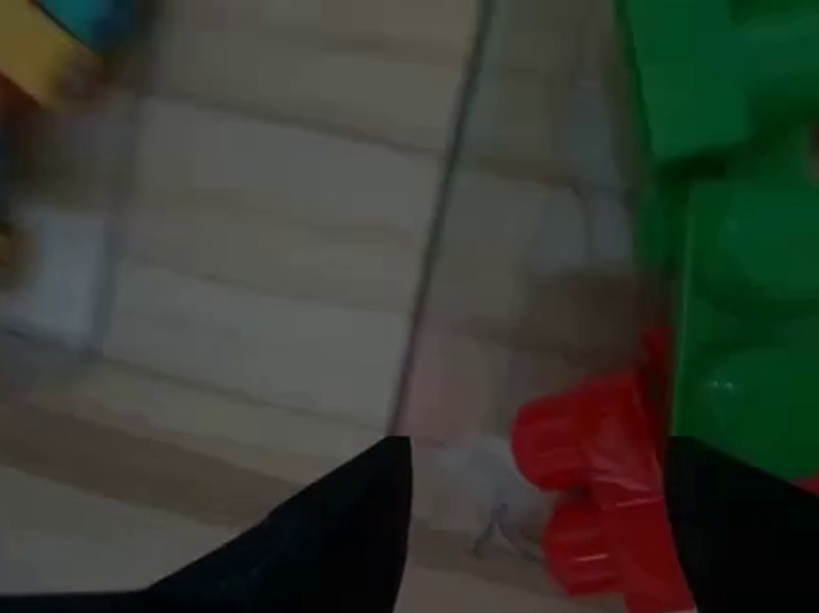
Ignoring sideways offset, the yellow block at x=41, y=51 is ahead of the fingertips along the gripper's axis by 4.9 inches.
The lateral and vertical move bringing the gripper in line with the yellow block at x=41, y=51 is 6.0 inches left and 3.0 inches up.
